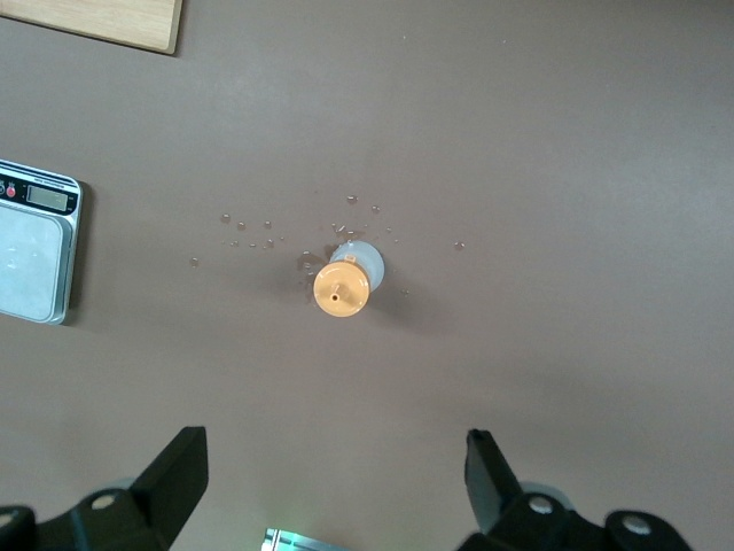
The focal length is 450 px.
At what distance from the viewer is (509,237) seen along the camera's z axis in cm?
55.5

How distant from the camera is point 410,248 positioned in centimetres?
56.8

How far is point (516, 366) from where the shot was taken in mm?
580

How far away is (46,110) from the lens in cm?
58.1

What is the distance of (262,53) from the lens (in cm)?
54.6

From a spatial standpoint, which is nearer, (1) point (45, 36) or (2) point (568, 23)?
(2) point (568, 23)

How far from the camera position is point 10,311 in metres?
0.590

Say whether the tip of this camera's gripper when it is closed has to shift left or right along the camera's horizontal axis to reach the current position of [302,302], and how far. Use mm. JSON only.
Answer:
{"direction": "left", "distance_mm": 79}

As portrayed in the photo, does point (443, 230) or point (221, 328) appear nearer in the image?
point (443, 230)

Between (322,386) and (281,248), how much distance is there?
195 millimetres

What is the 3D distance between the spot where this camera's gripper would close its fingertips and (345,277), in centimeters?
25.9

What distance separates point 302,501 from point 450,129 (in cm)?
55.0

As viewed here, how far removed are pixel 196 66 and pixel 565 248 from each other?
20.35 inches

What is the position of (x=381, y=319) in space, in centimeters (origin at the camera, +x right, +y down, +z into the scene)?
(1.5, 5.6, 58.5)

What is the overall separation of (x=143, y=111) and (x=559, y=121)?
1.711ft

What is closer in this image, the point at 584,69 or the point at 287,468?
the point at 584,69

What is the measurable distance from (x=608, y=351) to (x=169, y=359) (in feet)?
1.940

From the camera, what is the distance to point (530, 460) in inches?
23.56

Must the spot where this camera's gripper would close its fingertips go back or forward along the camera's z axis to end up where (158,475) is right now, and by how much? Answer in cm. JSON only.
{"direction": "back", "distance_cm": 4.7}

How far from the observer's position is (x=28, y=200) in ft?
1.906

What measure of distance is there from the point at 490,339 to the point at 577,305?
0.383 feet

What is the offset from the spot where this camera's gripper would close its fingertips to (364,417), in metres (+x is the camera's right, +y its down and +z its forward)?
(0.003, 0.132, 0.446)

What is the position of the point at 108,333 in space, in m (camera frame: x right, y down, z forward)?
(-0.370, 0.079, 0.623)

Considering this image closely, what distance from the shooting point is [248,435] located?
2.064ft

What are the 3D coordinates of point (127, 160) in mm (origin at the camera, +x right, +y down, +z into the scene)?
(-320, -155, 582)
